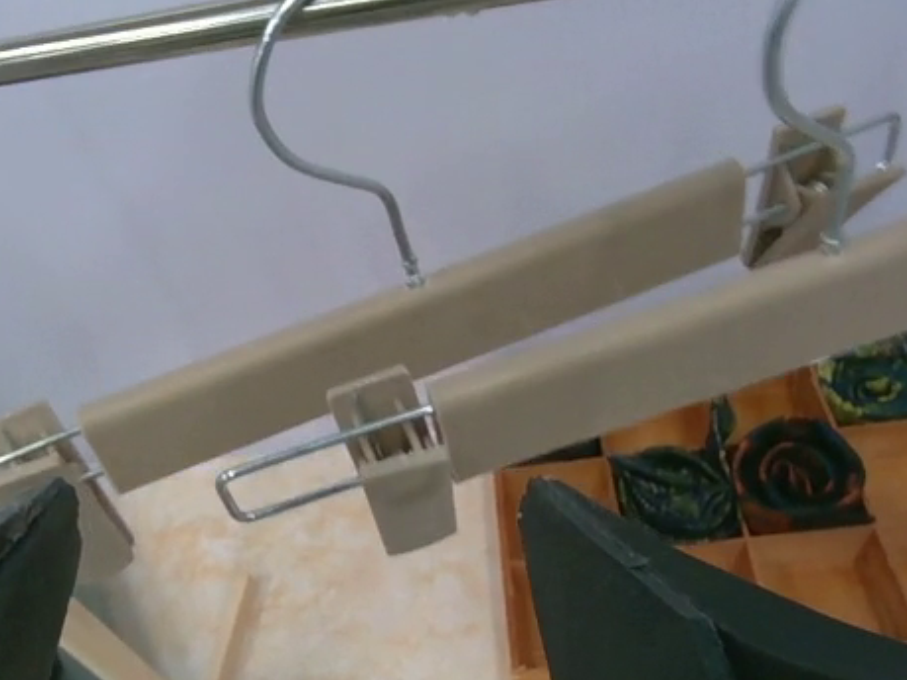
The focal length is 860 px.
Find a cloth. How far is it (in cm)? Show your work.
Location: (799, 473)
Opposite edges: (733, 482), (862, 465)
Size in pixels = sqrt((862 - 733)^2 + (482 - 465)^2) = 130 px
Actual size: about 8.9 cm
Distance = focal length * actual size / size in pixels = 860 * 8.9 / 130 = 58.9 cm
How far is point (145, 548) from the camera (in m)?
0.80
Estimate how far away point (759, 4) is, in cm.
52.4
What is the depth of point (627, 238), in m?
0.23
